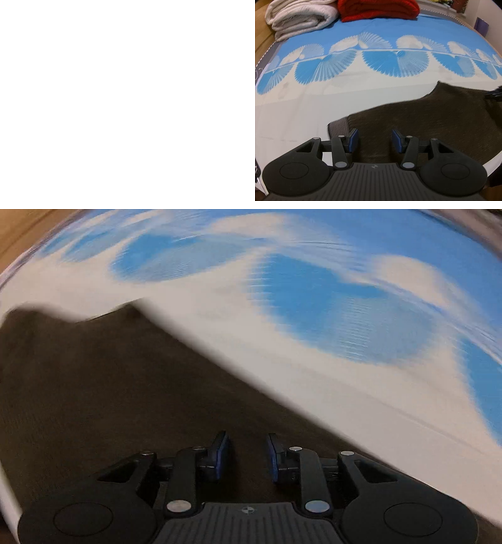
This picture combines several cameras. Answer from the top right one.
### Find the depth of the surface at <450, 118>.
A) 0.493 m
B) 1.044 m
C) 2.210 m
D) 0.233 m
D

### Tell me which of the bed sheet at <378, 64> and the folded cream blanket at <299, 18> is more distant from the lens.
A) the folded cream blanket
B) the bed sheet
A

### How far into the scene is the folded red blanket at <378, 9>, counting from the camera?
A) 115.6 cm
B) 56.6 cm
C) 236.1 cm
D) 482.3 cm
B

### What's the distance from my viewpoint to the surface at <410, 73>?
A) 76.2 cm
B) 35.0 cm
B

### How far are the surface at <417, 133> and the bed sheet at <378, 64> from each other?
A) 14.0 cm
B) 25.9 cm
B

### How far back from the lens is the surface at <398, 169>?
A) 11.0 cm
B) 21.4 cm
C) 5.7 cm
C

